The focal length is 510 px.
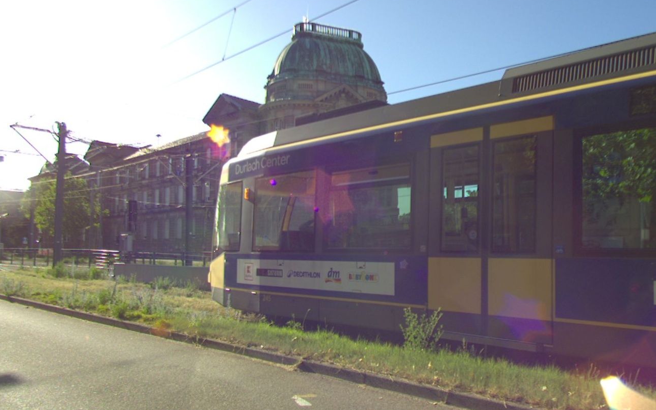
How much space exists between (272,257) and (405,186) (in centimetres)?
266

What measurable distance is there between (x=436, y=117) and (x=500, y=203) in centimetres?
136

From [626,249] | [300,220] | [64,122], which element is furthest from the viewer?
[64,122]

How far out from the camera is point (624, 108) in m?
4.72

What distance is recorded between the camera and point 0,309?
38.7 feet

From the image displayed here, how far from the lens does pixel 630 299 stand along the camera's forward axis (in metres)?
4.53

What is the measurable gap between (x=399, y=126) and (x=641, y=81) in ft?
9.18

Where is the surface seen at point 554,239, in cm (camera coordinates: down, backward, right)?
(34, -511, 235)

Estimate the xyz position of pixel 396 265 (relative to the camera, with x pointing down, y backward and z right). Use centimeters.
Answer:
(76, -646, 89)

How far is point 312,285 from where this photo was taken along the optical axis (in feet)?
24.7

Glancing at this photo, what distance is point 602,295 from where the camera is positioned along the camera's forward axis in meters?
4.68

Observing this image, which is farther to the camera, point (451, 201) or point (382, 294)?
point (382, 294)

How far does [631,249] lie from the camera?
4.58 m

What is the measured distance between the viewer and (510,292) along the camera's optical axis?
535cm

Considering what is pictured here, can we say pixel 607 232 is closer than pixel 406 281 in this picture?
Yes

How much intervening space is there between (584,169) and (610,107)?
630 mm

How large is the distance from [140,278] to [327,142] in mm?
13976

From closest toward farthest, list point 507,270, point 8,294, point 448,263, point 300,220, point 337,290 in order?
point 507,270
point 448,263
point 337,290
point 300,220
point 8,294

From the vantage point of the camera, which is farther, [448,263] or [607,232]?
[448,263]

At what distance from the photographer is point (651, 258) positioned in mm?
4432

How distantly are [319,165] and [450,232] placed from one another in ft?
8.41

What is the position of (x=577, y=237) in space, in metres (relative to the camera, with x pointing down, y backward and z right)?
(0.31, -4.91, 2.49)

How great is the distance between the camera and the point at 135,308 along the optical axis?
1065 centimetres
